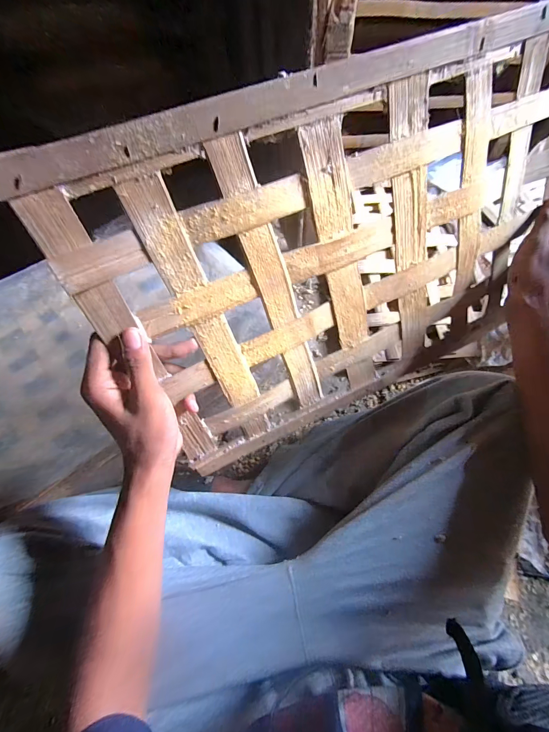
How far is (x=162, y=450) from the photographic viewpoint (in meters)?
0.280

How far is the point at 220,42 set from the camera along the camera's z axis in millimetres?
666

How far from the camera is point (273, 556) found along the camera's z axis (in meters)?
0.407

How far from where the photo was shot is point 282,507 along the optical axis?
0.423m

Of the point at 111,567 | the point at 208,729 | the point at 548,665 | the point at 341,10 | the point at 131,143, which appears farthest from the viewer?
the point at 548,665

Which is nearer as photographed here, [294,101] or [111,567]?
[294,101]

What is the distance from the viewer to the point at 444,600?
12.95 inches

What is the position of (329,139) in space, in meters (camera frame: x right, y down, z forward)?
(0.048, -0.185, 0.252)

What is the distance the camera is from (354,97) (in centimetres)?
24.3

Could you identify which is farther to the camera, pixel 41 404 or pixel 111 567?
pixel 41 404

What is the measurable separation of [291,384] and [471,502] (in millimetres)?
254

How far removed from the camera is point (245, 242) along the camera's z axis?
26.7cm

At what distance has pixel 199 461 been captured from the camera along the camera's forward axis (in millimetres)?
364

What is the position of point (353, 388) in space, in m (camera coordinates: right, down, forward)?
(0.106, 0.029, 0.392)

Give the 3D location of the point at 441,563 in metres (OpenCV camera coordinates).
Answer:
(0.193, 0.224, 0.333)

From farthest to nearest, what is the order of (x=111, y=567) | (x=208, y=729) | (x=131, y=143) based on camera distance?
(x=208, y=729)
(x=111, y=567)
(x=131, y=143)

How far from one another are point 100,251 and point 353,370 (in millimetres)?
283

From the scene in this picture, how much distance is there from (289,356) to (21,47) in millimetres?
691

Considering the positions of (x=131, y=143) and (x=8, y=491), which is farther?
(x=8, y=491)

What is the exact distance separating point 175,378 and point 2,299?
41.1cm

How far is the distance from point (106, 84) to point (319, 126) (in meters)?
0.632

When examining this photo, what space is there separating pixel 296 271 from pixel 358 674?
0.425 metres

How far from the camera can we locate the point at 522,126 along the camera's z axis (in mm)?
298
